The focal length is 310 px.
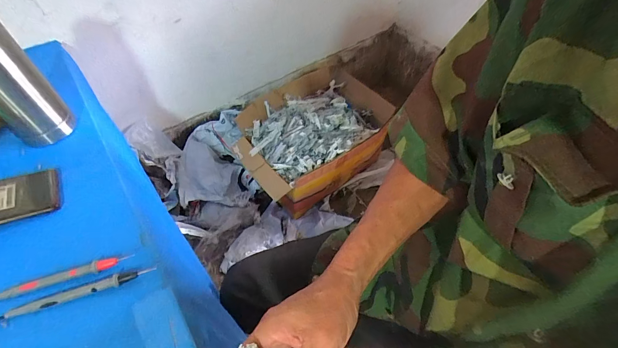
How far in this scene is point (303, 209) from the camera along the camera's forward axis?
3.558 ft

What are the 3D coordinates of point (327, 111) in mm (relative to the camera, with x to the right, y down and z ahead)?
(63, -220, 1093)

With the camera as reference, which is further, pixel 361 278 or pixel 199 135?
pixel 199 135

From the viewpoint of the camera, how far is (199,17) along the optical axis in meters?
0.836

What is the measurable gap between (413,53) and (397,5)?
193 mm

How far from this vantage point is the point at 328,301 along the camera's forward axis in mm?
283

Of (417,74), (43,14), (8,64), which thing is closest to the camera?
(8,64)

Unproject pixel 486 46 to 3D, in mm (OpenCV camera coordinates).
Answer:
(168, -120, 294)

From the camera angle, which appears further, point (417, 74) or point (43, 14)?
point (417, 74)

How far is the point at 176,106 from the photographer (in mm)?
990

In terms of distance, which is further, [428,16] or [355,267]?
[428,16]

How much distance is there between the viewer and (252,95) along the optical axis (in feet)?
3.597

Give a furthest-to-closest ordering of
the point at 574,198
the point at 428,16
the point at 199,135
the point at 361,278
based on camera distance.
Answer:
1. the point at 428,16
2. the point at 199,135
3. the point at 361,278
4. the point at 574,198

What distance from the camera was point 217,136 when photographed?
104.7cm

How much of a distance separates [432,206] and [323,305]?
0.598 feet

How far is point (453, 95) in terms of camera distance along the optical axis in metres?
0.331

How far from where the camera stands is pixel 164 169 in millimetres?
910

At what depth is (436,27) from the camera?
1.171 meters

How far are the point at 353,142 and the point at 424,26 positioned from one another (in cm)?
56.5

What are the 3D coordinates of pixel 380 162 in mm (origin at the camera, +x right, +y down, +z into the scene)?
(276, -43, 1213)

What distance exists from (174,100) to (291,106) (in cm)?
37.6

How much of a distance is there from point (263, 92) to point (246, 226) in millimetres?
473

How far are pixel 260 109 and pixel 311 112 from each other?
17.5 centimetres
